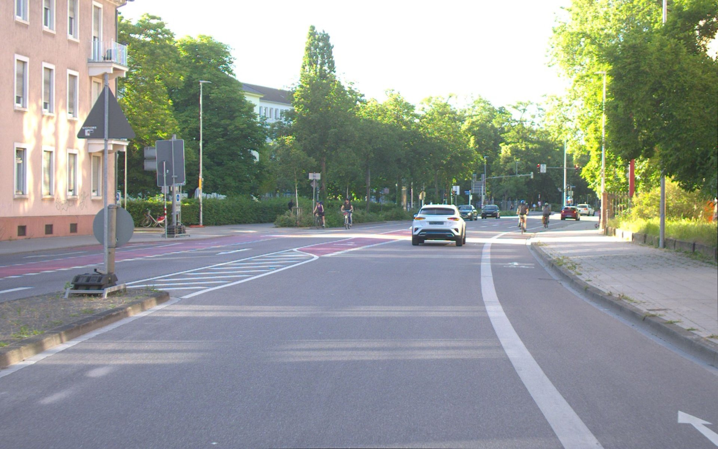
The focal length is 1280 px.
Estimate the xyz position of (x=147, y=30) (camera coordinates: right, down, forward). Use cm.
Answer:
(-1194, -1073, 7310)

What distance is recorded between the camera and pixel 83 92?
5585cm

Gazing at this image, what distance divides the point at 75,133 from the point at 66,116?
1269mm

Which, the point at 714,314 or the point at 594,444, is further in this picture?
the point at 714,314

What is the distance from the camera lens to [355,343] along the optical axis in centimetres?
1371

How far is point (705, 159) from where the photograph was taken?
3295 cm

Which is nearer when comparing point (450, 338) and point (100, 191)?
point (450, 338)

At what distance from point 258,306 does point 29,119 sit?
111ft

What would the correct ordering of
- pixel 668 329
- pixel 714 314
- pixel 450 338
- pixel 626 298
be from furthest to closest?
pixel 626 298, pixel 714 314, pixel 668 329, pixel 450 338

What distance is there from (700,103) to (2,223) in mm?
28209

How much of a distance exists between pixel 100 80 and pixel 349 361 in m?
47.2

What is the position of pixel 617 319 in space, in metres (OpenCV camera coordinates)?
(3.75, 1.42, 18.40)

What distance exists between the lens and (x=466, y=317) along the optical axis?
17856 mm

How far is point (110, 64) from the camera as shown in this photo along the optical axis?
57.3m

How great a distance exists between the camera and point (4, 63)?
47.6 metres

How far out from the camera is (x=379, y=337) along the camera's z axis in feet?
47.9

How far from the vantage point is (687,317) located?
16960mm

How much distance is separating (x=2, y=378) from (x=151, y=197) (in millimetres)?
66612

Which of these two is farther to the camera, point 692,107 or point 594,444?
point 692,107

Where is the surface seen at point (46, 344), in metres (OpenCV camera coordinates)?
(-2.88, 1.14, 11.91)

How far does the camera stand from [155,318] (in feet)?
51.8

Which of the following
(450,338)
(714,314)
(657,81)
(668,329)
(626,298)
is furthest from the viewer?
(657,81)

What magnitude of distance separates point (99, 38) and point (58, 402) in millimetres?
49678
